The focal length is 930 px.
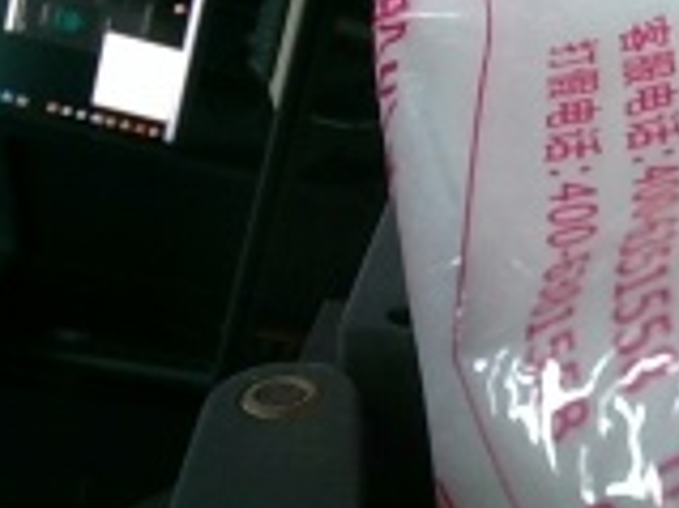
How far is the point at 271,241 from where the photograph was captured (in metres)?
1.240

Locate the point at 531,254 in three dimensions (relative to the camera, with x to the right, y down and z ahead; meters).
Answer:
(0.018, 0.000, 0.086)

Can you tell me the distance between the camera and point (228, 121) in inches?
63.04

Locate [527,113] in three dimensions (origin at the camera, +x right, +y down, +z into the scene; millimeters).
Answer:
(19, -14, 93)

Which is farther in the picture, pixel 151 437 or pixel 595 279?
pixel 151 437

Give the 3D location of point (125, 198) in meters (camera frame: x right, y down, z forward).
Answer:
(-0.364, -0.098, 1.757)

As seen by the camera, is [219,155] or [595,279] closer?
[595,279]

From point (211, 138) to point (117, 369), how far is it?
1.368 ft

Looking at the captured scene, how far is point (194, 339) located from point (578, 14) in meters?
1.814

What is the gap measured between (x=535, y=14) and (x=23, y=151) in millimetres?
1778

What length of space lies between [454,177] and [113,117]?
1.560 m

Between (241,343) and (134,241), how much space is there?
55.0cm

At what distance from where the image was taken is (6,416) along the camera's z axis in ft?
4.945

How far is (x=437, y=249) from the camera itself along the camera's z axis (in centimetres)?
9.3

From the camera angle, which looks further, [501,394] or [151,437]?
[151,437]

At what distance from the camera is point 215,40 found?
5.137ft

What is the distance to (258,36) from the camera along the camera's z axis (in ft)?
4.932

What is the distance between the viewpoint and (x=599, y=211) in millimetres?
83

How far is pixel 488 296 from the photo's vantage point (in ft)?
0.282

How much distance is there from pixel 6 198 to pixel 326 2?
1.001 m

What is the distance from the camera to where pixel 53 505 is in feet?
5.065
